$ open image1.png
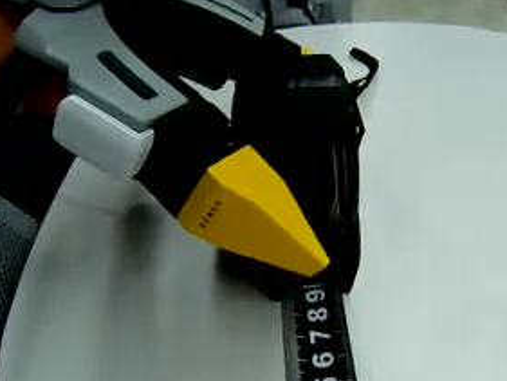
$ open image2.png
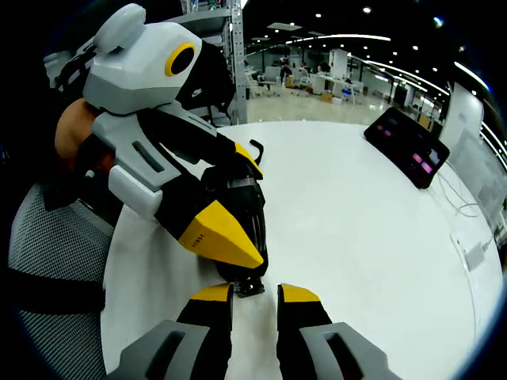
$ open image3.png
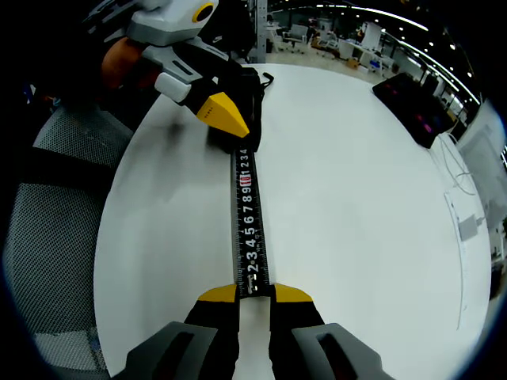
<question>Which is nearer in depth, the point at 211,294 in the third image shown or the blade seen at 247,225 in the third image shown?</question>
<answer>The point at 211,294 in the third image shown</answer>
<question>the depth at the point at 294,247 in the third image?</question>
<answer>About 14.0 centimetres</answer>
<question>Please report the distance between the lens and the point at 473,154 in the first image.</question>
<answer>About 21.0 centimetres</answer>
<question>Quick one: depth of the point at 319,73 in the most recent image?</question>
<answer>About 33.0 centimetres</answer>
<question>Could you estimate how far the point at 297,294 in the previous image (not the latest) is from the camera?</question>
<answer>About 8.3 centimetres</answer>
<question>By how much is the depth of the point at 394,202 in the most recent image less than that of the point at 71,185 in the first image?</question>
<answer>14.3 centimetres</answer>
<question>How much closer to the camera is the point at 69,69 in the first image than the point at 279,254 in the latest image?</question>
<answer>2.1 centimetres</answer>
